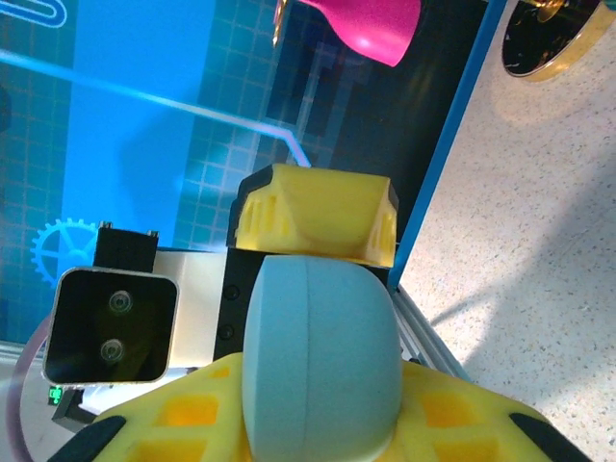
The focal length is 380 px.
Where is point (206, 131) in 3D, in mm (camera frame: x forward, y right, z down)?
(626, -171, -172)

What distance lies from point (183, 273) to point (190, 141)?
0.515 m

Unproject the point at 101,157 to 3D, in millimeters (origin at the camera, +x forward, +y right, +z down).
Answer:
(618, -343, -128)

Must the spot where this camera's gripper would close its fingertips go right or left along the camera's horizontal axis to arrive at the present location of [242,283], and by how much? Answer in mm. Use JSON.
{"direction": "left", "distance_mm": 29}

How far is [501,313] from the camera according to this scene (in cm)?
40.4

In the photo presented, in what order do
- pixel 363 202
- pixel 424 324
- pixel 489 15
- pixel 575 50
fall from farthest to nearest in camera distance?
pixel 489 15, pixel 424 324, pixel 575 50, pixel 363 202

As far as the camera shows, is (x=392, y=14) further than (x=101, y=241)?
Yes

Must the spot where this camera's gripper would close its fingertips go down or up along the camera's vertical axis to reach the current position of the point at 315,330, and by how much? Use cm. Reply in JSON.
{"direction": "up", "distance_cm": 1.8}

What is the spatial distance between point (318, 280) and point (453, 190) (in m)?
0.540

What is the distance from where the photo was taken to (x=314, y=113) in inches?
25.03

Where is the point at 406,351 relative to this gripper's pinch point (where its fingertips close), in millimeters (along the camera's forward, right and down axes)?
(491, 150, 147)

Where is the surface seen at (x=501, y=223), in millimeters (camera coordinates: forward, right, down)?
(438, 225, -13)

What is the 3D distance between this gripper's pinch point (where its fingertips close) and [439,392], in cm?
3.3

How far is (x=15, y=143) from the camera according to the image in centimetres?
59.7

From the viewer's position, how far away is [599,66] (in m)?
0.355

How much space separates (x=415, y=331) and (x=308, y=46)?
0.479 metres

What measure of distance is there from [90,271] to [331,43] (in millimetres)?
579

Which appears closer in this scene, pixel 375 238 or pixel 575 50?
pixel 375 238

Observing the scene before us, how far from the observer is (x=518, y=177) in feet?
1.407

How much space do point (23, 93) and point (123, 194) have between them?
0.671ft

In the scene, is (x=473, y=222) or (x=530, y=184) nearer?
(x=530, y=184)

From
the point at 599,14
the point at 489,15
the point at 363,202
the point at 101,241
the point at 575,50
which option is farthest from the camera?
the point at 489,15

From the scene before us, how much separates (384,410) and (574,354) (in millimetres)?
333

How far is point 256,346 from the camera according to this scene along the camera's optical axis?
0.063 metres

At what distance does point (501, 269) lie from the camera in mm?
420

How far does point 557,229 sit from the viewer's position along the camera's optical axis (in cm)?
35.8

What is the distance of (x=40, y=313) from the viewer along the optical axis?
27.42 inches
